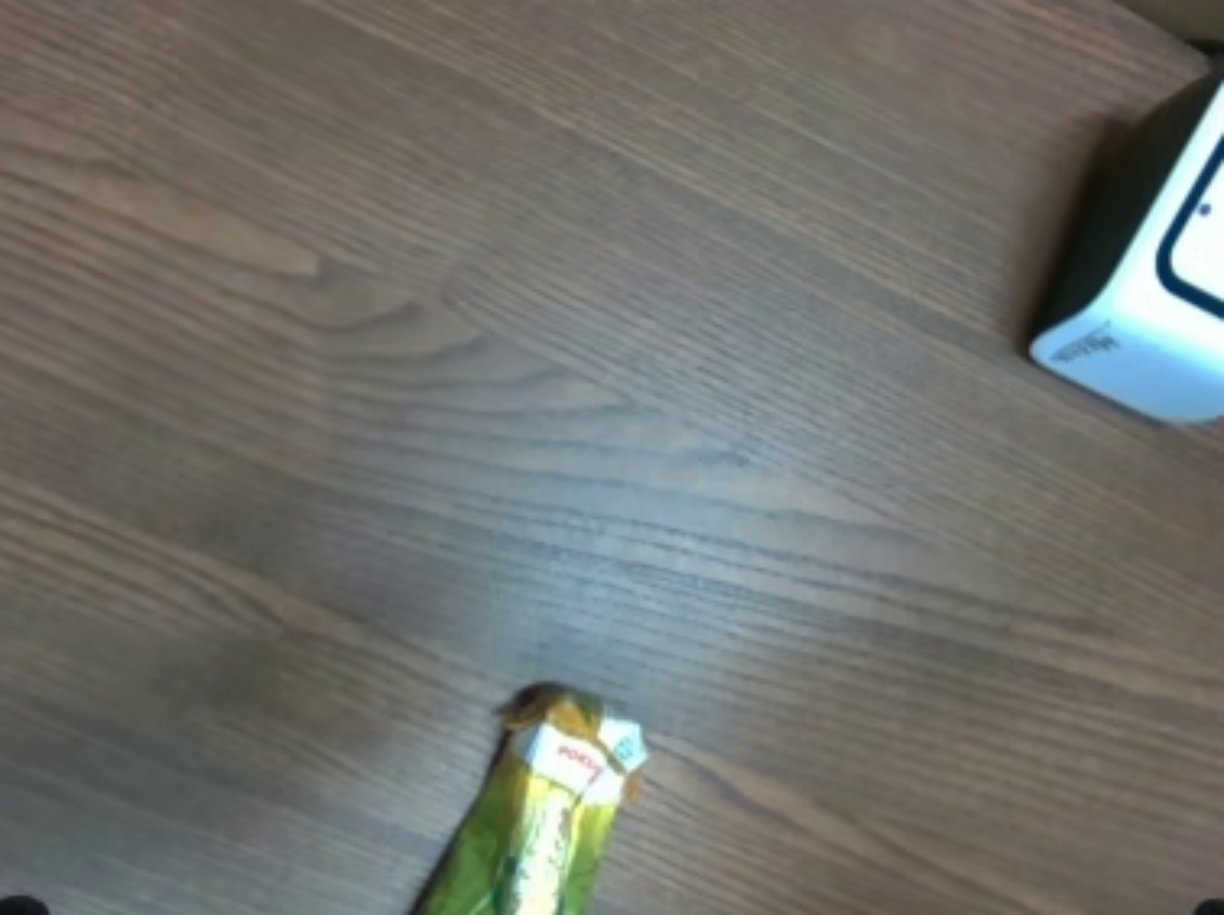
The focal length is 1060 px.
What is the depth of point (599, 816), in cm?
39.5
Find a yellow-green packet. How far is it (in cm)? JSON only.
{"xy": [511, 890], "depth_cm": 37.9}
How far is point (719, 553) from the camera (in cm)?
43.6
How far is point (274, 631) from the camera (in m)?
0.40
